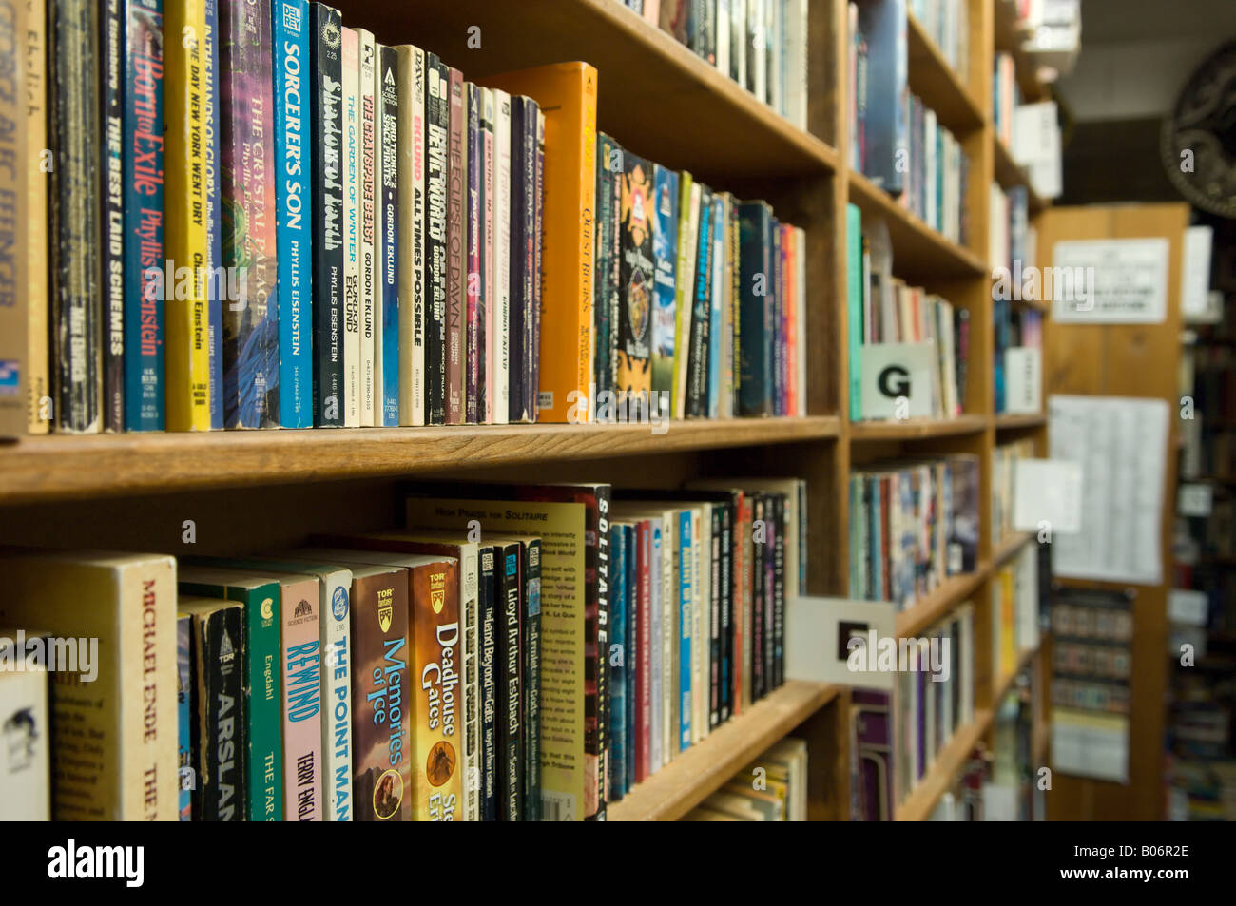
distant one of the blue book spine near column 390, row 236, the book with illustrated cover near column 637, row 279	The book with illustrated cover.
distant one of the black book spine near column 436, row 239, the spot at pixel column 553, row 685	The spot at pixel column 553, row 685.
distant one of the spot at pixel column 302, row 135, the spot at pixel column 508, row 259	The spot at pixel column 508, row 259.
